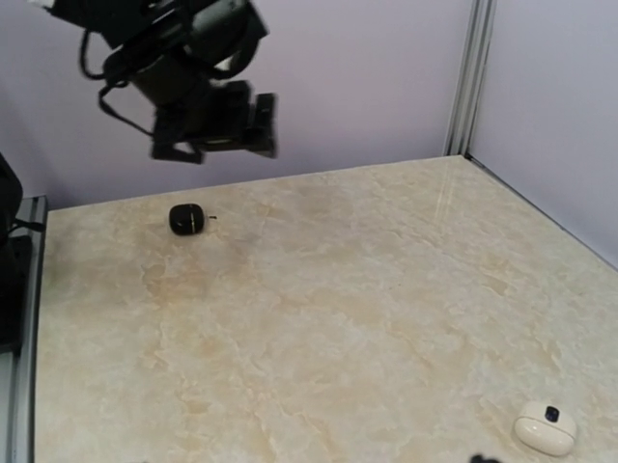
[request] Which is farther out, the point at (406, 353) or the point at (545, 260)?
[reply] The point at (545, 260)
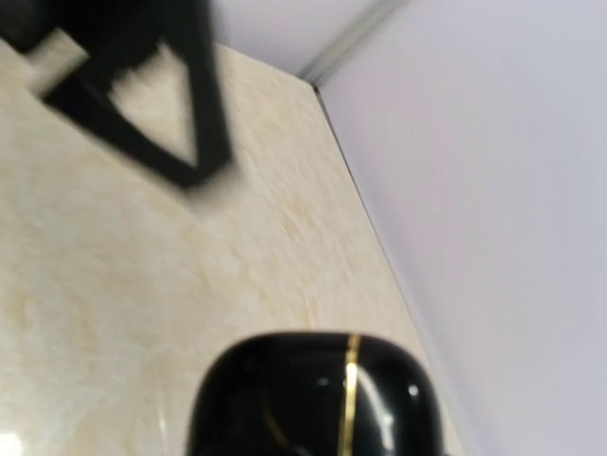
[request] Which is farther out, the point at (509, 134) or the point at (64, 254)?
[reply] The point at (509, 134)
